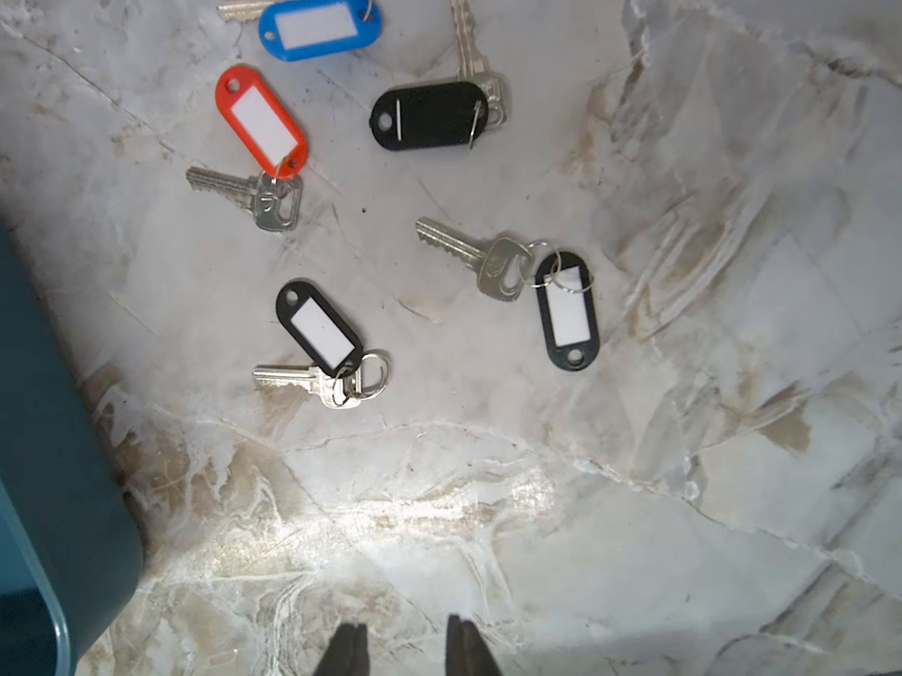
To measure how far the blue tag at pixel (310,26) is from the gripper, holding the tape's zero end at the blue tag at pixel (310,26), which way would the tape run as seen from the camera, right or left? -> Right.
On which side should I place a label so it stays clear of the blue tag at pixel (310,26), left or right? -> Right.
